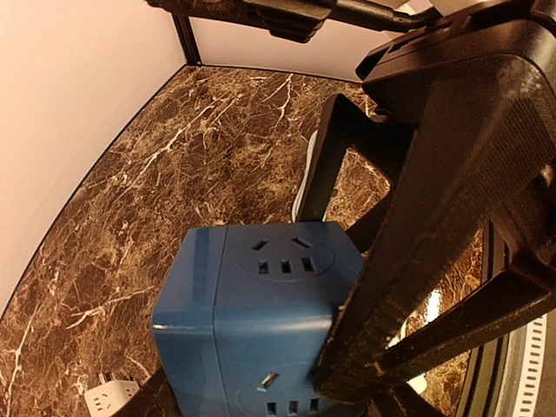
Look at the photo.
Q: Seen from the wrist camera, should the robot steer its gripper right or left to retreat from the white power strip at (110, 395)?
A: right
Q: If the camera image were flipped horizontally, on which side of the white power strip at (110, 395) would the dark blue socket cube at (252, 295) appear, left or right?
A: left
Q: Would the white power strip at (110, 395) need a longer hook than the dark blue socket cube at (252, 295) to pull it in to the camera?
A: yes
